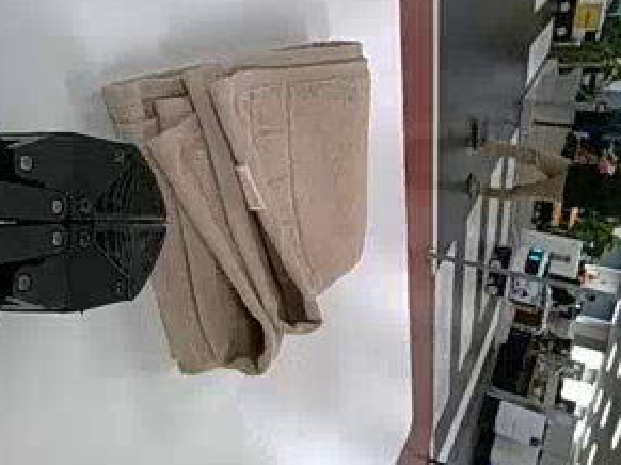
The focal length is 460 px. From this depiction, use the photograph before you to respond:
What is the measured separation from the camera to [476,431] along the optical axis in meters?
7.89

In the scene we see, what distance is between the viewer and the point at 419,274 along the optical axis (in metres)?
3.52

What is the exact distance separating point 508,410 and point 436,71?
7022mm

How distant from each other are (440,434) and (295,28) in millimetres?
5915

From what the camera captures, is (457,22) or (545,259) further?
(545,259)

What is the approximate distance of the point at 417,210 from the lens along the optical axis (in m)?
3.20

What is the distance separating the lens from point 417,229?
3.28 metres

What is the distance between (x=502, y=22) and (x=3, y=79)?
5013 mm

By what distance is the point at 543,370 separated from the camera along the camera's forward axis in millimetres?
9155

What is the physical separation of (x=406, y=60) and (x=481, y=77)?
1.86m

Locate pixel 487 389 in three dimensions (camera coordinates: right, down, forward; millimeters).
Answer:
(3198, 2829, 8293)

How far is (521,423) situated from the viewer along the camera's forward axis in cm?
789.0

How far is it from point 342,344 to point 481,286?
5.91 meters

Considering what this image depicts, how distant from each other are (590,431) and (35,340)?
1185.0 centimetres

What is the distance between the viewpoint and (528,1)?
522.0cm

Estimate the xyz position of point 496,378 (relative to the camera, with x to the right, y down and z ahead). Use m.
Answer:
(3.566, 2.804, 8.815)

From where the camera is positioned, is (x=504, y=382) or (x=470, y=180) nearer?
(x=470, y=180)

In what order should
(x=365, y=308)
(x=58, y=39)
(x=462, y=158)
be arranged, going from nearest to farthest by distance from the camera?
1. (x=58, y=39)
2. (x=365, y=308)
3. (x=462, y=158)

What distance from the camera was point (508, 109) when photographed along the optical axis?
546.8cm

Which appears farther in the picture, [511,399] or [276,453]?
[511,399]

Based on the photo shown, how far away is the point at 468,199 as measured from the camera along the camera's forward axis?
177.94 inches

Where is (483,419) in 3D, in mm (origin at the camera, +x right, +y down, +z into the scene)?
(3086, 3330, 8205)

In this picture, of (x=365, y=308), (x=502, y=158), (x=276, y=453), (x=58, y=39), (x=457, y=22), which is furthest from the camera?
(x=502, y=158)
